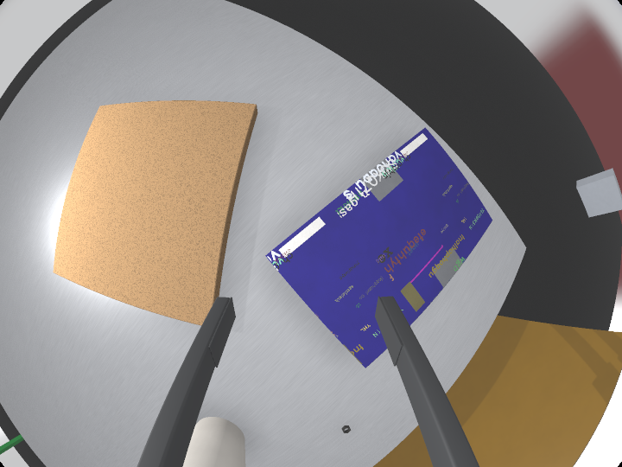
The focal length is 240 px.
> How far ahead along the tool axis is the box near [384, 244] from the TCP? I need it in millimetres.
112 millimetres
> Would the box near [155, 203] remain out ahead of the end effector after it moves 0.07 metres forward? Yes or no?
yes
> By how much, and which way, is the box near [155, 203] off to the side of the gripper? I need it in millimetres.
left 158 millimetres
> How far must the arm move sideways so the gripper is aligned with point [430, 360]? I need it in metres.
right 0.155 metres
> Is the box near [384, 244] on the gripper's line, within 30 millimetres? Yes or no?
no
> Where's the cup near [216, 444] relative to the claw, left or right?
left
